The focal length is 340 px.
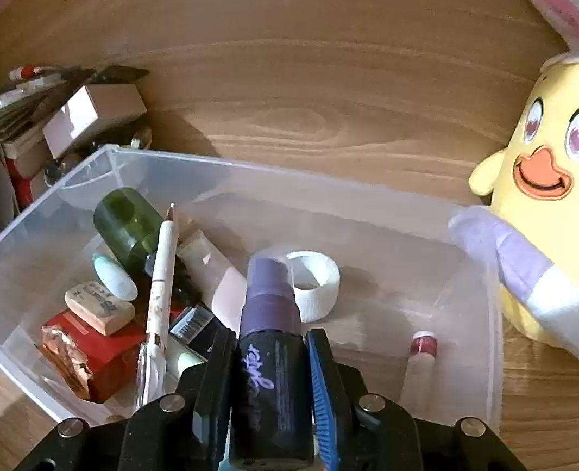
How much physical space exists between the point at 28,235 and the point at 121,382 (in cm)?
11.0

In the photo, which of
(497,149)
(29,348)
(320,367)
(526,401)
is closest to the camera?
(320,367)

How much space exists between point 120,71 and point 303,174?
0.647 feet

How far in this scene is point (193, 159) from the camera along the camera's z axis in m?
0.196

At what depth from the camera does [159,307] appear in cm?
16.4

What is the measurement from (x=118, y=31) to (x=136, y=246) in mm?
215

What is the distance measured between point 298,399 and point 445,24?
249 millimetres

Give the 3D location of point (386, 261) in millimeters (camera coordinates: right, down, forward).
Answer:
(59, 15, 199)

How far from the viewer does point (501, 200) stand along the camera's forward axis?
0.563 feet

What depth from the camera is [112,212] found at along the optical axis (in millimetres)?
201

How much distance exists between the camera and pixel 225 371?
0.094 metres

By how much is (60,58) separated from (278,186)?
300 mm

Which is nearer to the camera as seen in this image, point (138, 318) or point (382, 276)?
point (138, 318)

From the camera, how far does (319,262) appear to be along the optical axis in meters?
0.193

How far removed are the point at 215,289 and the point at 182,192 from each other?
0.072 metres

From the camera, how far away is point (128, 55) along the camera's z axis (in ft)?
0.840

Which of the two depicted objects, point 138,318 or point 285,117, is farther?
point 285,117

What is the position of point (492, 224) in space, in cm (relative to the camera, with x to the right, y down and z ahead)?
(10.4, -0.7, 14.9)

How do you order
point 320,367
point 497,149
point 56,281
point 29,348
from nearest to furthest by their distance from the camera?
point 320,367 → point 29,348 → point 56,281 → point 497,149

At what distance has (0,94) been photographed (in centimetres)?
19.9

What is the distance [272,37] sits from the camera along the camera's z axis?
0.228 meters

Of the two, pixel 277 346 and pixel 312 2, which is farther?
pixel 312 2

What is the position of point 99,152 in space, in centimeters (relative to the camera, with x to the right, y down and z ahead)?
(-13.8, -6.3, 21.2)
